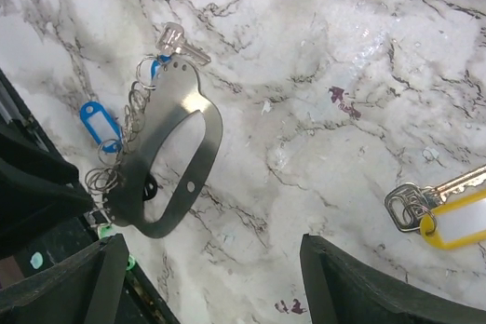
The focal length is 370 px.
### Tell me the along-axis distance from the gripper's tips to the yellow-tagged key at pixel x=468, y=215. Use cm.
Something like 2.7 cm.

### Tell me the along-axis distance from the gripper's tips to the silver key at pixel x=178, y=43. Use cm.
Something like 18.8 cm.

### Tell me the along-axis distance from the gripper's tips to the plate at pixel x=168, y=157. Use cm.
Something like 13.0 cm.

### am I lined up on the plate at pixel x=168, y=157 to within 5 cm
no

### For the next grasp on the yellow-tagged key at pixel x=468, y=215, shift left or shift right?
From what I can see, right.

